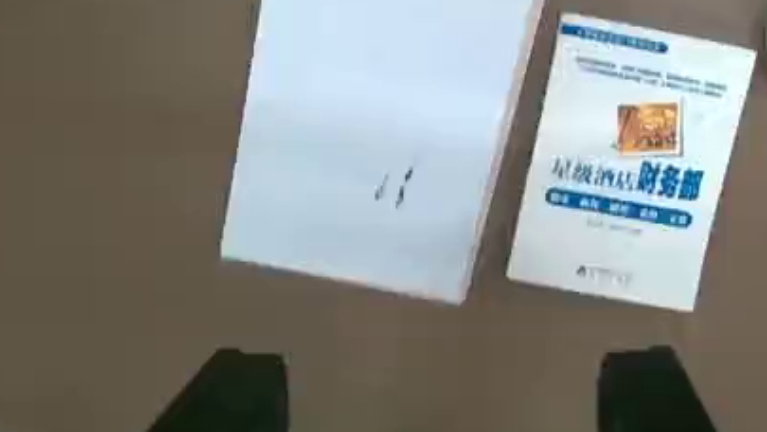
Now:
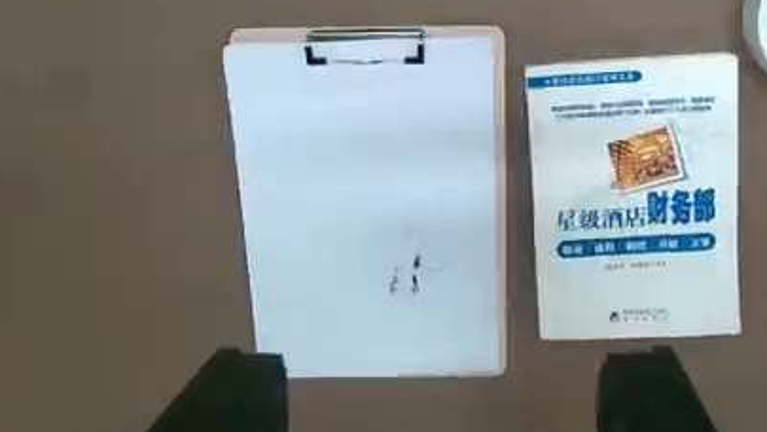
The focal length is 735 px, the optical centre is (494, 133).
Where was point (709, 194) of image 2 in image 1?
[698, 175]
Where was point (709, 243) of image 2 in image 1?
[685, 221]
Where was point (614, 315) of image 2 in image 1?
[582, 269]
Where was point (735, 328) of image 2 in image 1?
[689, 306]
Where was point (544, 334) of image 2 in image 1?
[511, 273]
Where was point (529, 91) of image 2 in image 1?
[560, 37]
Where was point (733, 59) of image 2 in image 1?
[753, 55]
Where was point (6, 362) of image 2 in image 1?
out of view
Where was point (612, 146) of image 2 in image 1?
[622, 109]
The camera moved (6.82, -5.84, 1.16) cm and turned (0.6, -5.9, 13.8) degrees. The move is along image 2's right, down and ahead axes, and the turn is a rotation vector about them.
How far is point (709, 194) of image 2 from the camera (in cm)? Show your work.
In image 1: (698, 175)
Lens distortion: small
With the camera's turn undone = (698, 175) rotated by (-0.6, 5.9, -13.8) degrees = (787, 123)
Disparity in x = 787 - 709 = 78 px
Pixels from centre = 787 - 494 = 293 px
Depth = (focal length * move right - pixels from centre * move ahead) / disparity = (735 * 6.82 - 293 * 1.16) / 78 = (5012.7 - 339.88) / 78 = 4672.82 / 78 = 59.9 cm
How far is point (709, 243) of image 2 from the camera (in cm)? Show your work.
In image 1: (685, 221)
Lens distortion: small
With the camera's turn undone = (685, 221) rotated by (-0.6, 5.9, -13.8) degrees = (785, 173)
Disparity in x = 785 - 709 = 76 px
Pixels from centre = 785 - 494 = 291 px
Depth = (focal length * move right - pixels from centre * move ahead) / disparity = (735 * 6.82 - 291 * 1.16) / 76 = (5012.7 - 337.56) / 76 = 4675.14 / 76 = 61.5 cm
